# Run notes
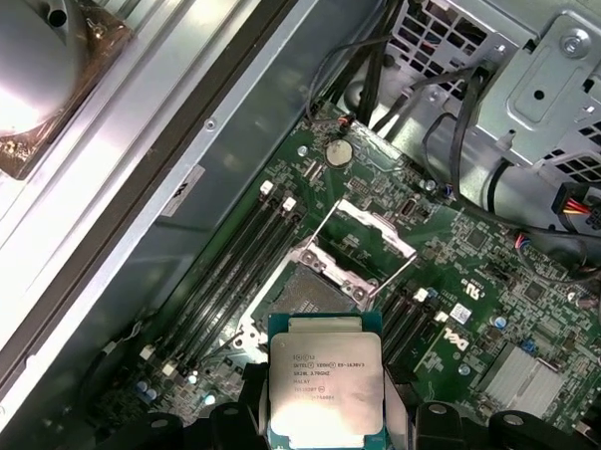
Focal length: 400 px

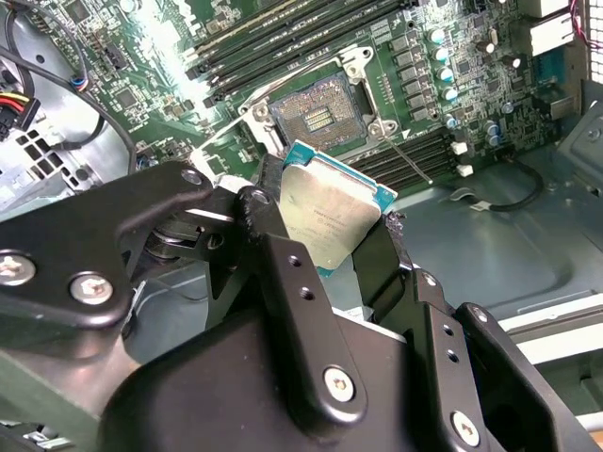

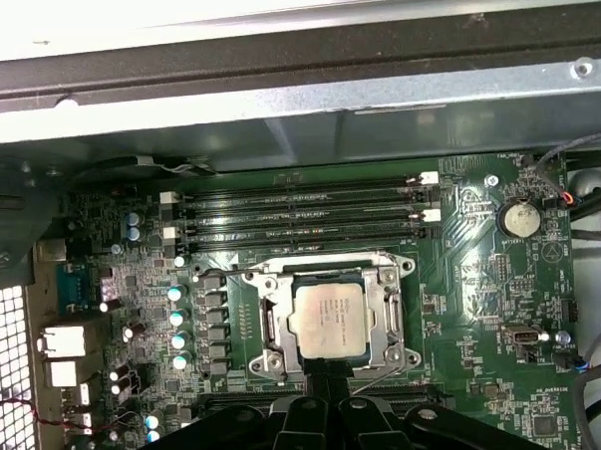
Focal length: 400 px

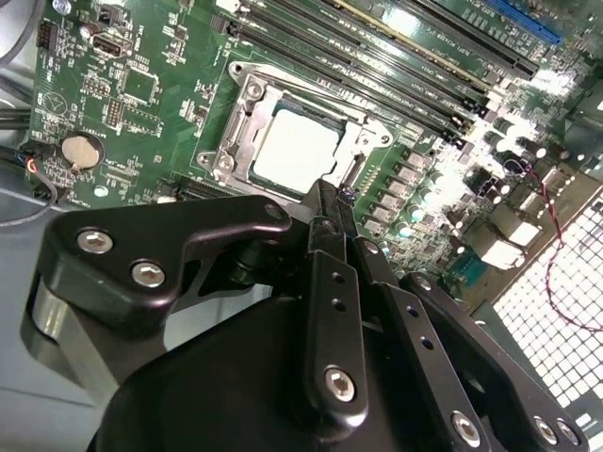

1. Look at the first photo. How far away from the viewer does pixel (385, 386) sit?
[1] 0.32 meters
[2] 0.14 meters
2
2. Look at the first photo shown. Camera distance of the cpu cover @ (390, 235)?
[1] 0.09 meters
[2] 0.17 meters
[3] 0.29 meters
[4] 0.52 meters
3
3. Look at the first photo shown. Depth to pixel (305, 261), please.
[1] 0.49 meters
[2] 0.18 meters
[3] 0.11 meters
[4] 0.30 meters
4
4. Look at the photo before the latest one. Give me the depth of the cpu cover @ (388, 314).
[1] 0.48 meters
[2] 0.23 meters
2
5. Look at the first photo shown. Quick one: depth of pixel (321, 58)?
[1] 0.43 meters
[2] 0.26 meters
2
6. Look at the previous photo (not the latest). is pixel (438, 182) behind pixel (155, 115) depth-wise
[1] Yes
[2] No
1
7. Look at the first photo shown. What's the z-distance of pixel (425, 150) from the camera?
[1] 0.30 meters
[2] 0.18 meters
1
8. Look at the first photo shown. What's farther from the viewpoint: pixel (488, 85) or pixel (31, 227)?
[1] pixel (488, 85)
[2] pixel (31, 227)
2
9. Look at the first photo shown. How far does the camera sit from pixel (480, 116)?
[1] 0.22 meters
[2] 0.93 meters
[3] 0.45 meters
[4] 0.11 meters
1
